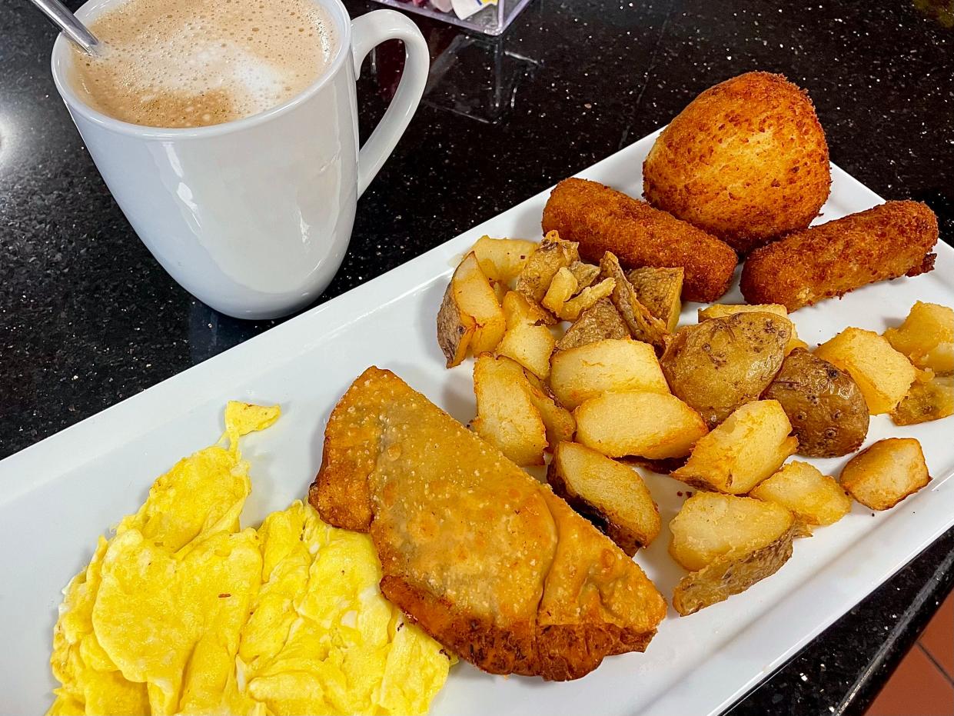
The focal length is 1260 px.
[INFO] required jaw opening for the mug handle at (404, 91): 1 in
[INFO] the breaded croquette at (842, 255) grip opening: 1 in
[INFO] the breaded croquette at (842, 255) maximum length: 3 in
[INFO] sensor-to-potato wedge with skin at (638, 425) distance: 17 in
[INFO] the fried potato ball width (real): 3 in
